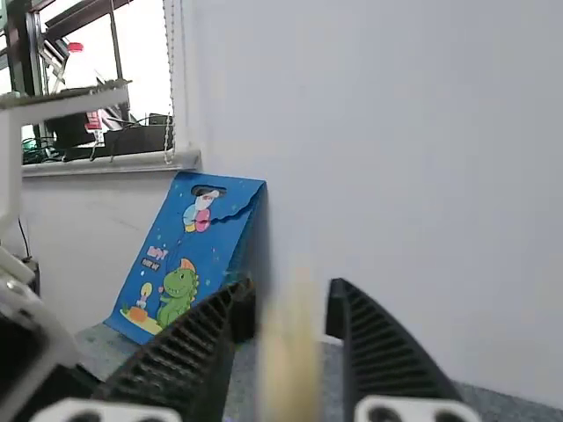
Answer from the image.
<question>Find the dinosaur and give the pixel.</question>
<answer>(187, 265)</answer>
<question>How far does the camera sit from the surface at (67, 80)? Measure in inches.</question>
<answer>34.7</answer>
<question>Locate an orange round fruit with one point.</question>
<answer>No orange round fruit visible.</answer>
